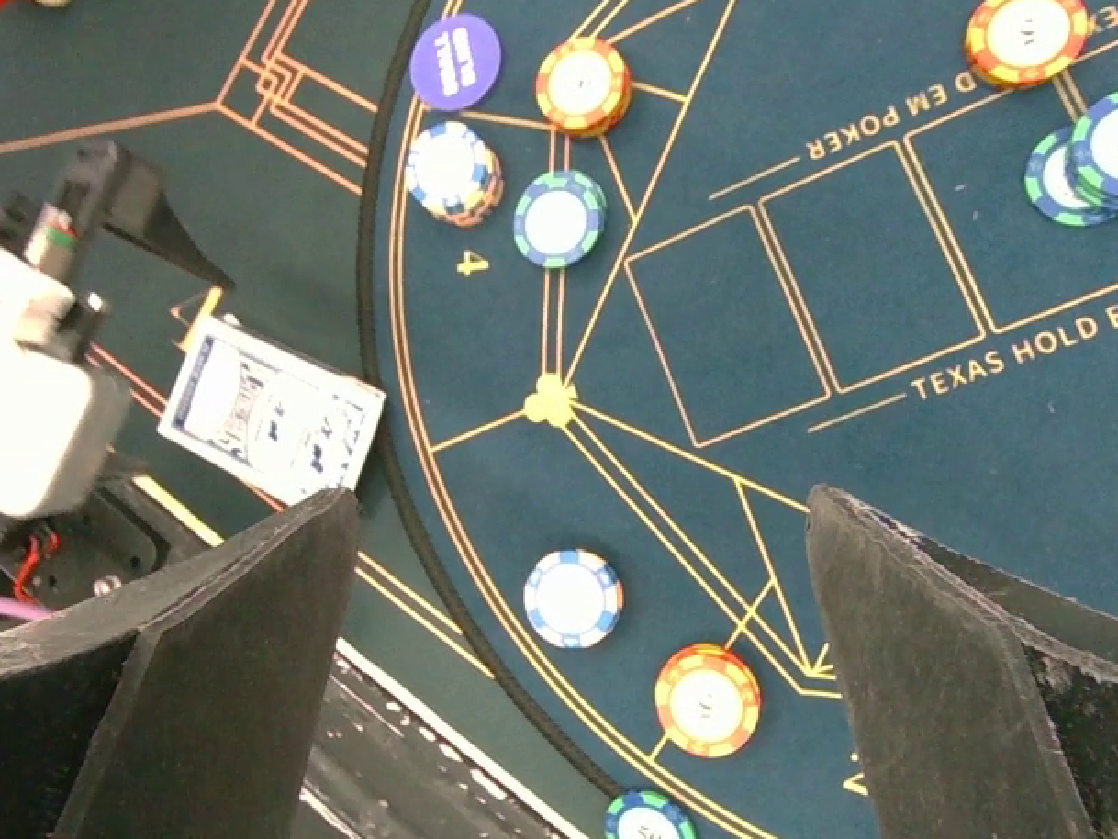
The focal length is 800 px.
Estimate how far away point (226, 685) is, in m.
0.098
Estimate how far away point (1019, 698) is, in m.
0.072
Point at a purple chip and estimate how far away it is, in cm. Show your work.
Pixel: (458, 57)
Edges: (412, 77), (499, 48)
Apparent size = sqrt((499 - 412)**2 + (77 - 48)**2) = 92 px
Actual size ~ 4.5 cm
Depth = focal length * actual size / apparent size = 800 * 4.5 / 92 = 39.1 cm
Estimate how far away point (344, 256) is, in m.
0.400
